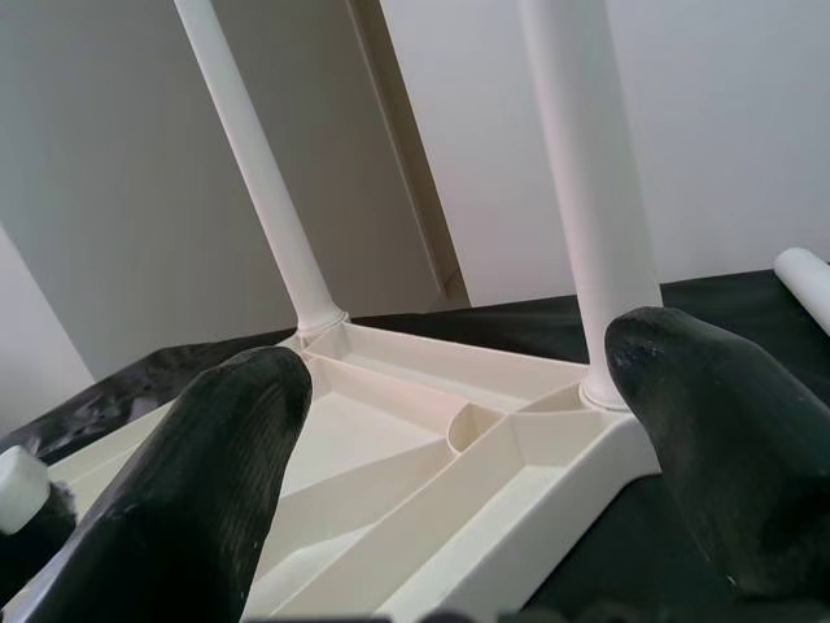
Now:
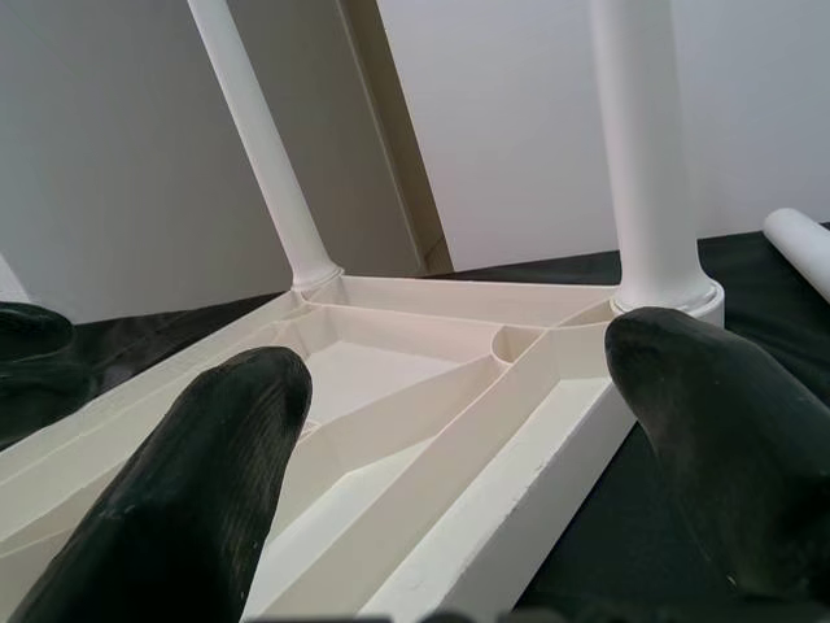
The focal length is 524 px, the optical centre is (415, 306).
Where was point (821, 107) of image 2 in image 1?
out of view
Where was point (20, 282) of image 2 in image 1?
[44, 302]
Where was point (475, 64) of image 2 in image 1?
[493, 101]
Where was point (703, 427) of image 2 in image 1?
on the gripper
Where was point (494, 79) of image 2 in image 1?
[512, 116]
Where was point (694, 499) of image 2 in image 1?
on the gripper
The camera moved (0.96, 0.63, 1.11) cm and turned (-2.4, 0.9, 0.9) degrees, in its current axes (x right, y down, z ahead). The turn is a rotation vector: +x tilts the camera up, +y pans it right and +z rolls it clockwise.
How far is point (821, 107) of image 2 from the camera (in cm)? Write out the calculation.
In image 1: out of view, so can't triangulate
Depth ≈ 37.6 cm
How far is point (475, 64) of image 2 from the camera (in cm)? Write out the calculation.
In image 1: (493, 101)
Lens distortion: small
With the camera's turn undone = (493, 101) rotated by (2.4, -0.9, -0.9) degrees = (482, 75)
Shift in y = 75 − 64 = 11 px
Pixels from centre = 75 − 306 = -231 px
Depth = (focal length × move down − pixels from centre × move ahead) / shift = (524 × 0.63 − (-231) × 1.11) / 11 = (330.12 − (-256.41)) / 11 = 586.53 / 11 = 53.3 cm
